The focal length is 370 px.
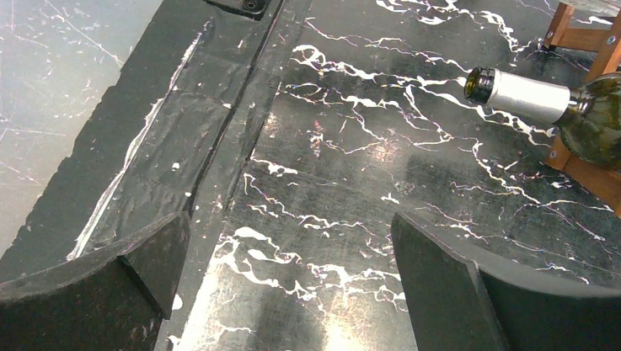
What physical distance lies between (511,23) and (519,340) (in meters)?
0.461

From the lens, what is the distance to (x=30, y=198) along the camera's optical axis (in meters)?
0.298

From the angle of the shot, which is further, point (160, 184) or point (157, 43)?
point (157, 43)

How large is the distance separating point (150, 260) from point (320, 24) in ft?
1.170

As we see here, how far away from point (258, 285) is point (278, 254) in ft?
0.098

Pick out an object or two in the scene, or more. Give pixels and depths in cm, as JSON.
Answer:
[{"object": "green bottle", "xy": [602, 122], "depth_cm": 27.2}]

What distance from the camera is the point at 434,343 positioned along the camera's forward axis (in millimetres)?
106

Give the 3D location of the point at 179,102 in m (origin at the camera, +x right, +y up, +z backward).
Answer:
(-0.128, 0.071, -0.349)

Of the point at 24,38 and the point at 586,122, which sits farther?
the point at 24,38

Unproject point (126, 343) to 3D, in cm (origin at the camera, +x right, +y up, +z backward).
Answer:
(-4.8, -4.4, -9.2)

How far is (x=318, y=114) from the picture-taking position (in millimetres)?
358

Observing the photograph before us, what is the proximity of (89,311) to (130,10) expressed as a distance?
0.400 metres

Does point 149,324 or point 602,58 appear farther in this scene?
point 602,58

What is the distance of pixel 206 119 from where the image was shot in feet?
1.138

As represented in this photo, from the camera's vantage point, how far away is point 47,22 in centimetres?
36.7

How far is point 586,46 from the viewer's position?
0.360m

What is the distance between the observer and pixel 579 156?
0.954 ft

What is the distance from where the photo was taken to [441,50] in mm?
405
